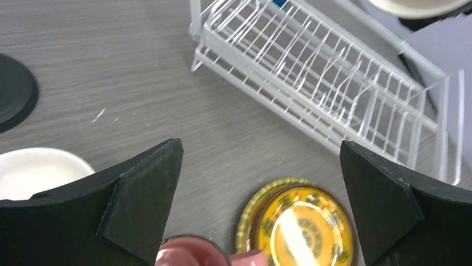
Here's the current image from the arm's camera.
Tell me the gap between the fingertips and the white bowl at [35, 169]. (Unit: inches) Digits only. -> 9.9
